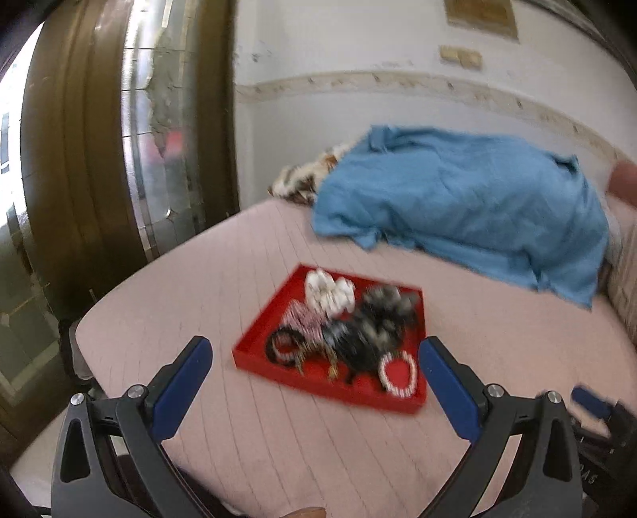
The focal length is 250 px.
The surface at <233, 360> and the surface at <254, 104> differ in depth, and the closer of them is the surface at <233, 360>.
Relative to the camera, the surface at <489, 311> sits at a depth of 40.1 cm.
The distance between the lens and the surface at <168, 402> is 6.3 cm.
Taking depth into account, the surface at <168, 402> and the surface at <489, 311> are 52.9 cm apart.
